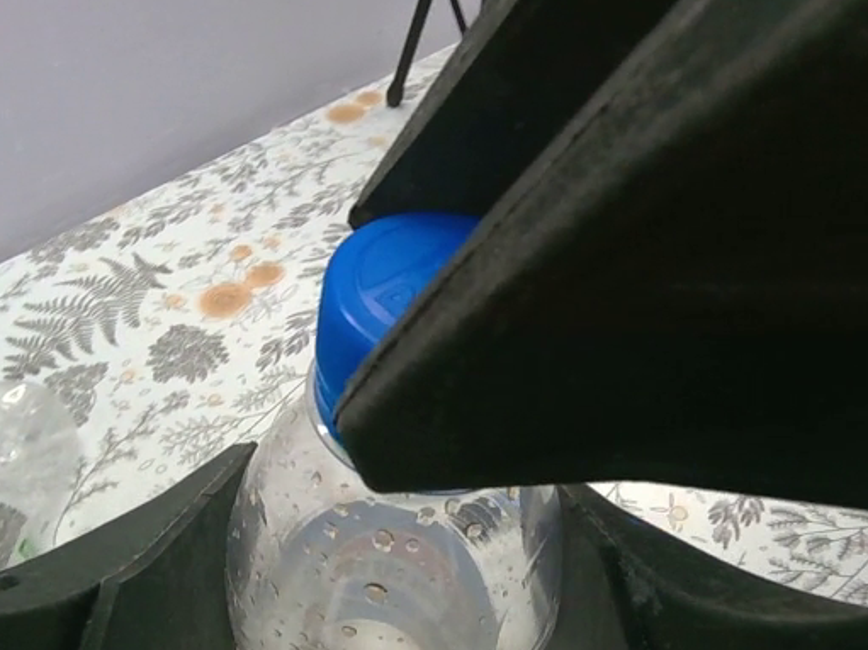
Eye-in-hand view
Is a small rightward camera yaw a good way to centre the floral table cover at pixel <163, 314>?
No
If this photo were printed on thin paper and viewed from the front, which side would the floral table cover at pixel <163, 314> be on, right or left?
Left
If this photo were rotated 180 degrees, which would then sit nearer the bottom edge, the bottle at pixel <394, 615> or the blue cap at pixel <379, 268>?
The blue cap
